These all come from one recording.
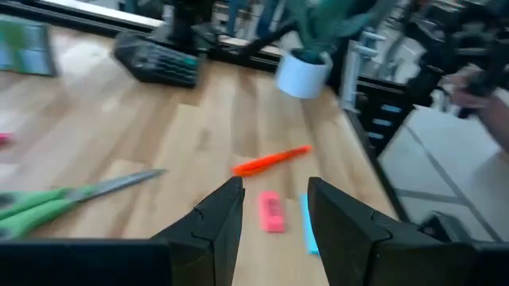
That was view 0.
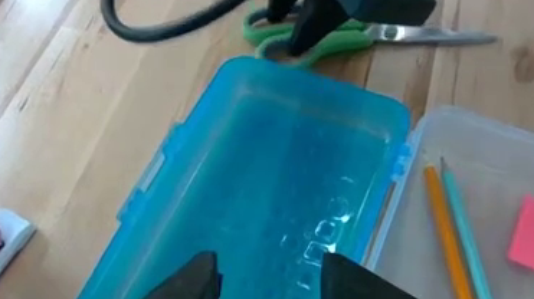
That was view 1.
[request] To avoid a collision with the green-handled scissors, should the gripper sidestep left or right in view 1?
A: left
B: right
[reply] A
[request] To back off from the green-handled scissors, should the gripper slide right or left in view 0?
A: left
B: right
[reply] B
